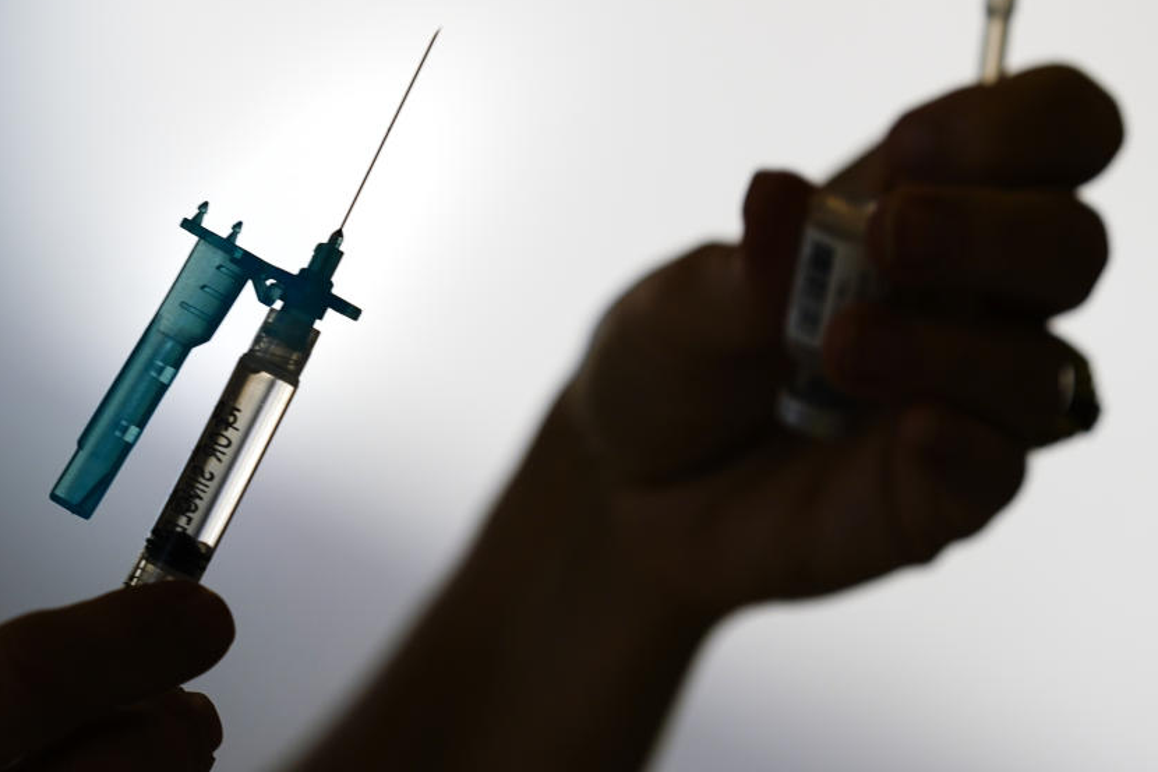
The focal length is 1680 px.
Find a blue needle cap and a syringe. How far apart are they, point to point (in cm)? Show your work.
Blue needle cap: at (169, 353), depth ≈ 25.9 cm
Syringe: at (247, 409), depth ≈ 25.6 cm
Offset in the image plane ≈ 1.5 cm
Depth offset = 25.9 - 25.6 = 0.3 cm
Total distance = √(offset in the image plane² + depth offset²) = √(1.5² + 0.3²) = 1.5 cm
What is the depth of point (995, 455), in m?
0.19
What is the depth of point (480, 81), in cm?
34.0
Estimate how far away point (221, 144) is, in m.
0.36
